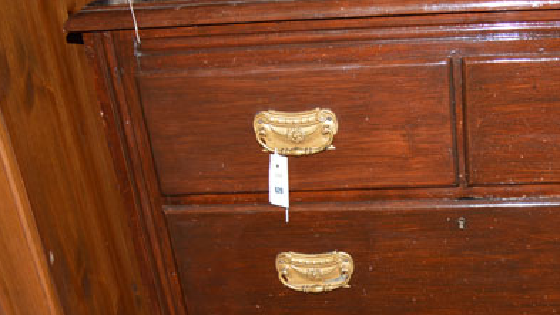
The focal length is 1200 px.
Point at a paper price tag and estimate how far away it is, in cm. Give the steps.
Location: (278, 183)
Opposite edges: (277, 151), (287, 221)
Size in the image = sqrt((287 - 277)^2 + (221 - 151)^2) = 71 px
Physical size ≈ 10.6 cm
Distance from the camera = focal length * physical size / size in the image = 1200 * 10.6 / 71 = 179.2 cm
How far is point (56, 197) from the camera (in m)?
1.90
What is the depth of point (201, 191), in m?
1.83
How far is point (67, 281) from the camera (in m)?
1.93
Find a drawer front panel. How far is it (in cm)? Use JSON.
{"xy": [472, 261], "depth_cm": 185.6}
